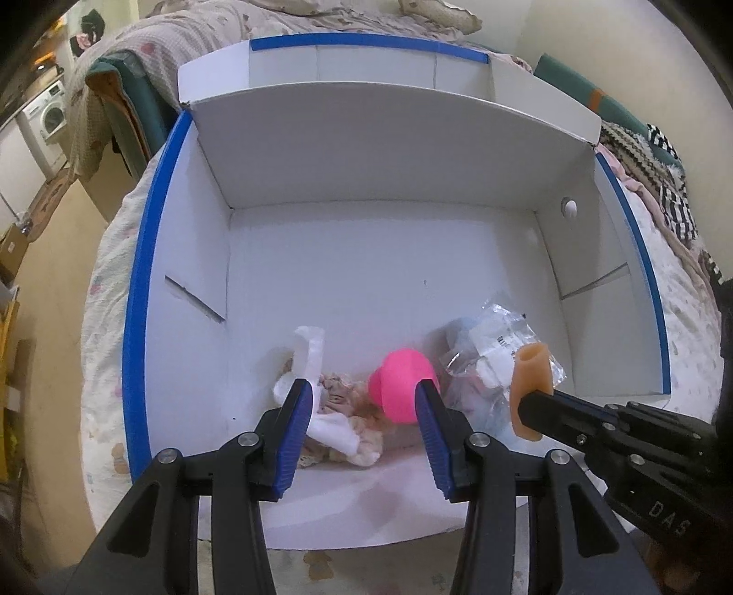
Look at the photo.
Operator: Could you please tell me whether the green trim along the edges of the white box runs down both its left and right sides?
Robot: Yes, but the trim is blue.
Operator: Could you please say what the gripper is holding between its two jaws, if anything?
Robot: Nothing; the jaws are open.
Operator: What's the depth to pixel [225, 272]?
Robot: 21.2 cm
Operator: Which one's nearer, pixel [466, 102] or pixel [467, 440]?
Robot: Pixel [467, 440]
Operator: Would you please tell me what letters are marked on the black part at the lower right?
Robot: The black part is marked with the letters "DAS".
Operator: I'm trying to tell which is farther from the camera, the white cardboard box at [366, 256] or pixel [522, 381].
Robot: The white cardboard box at [366, 256]
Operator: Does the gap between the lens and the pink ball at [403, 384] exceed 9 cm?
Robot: Yes
